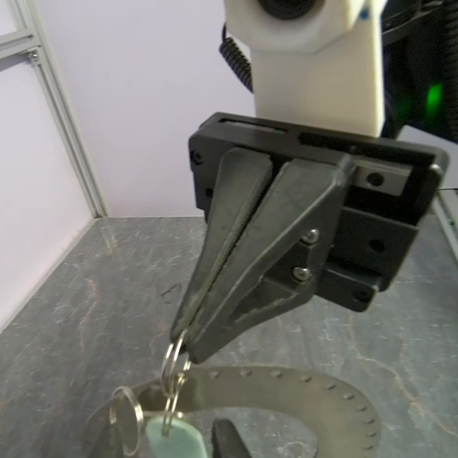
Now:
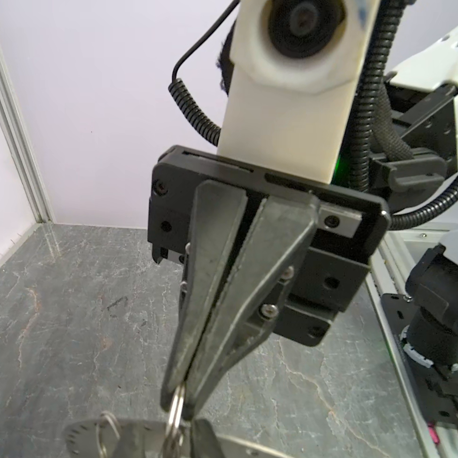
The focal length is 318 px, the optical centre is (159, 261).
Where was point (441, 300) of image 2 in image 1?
out of view
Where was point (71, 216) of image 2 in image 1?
[126, 209]
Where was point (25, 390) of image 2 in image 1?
[86, 372]
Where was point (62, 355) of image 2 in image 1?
[120, 341]
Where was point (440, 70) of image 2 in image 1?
out of view
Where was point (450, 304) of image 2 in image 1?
out of view
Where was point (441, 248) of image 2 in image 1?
out of view
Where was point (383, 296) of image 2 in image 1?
out of view
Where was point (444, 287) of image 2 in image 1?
out of view
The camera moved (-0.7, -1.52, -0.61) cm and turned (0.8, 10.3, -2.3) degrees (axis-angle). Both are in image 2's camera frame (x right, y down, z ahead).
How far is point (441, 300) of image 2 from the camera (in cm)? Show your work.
Same point in image 1: out of view, so can't triangulate
Estimated depth ≈ 35.4 cm
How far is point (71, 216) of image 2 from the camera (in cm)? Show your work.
Same point in image 1: (126, 209)
Lens distortion: small
Without the rotation = (126, 209) rotated by (-0.8, -10.3, 2.3) degrees = (69, 209)
Parallax in y = 209 - 216 = -7 px, too small to triangulate
Estimated depth ≈ 85.0 cm
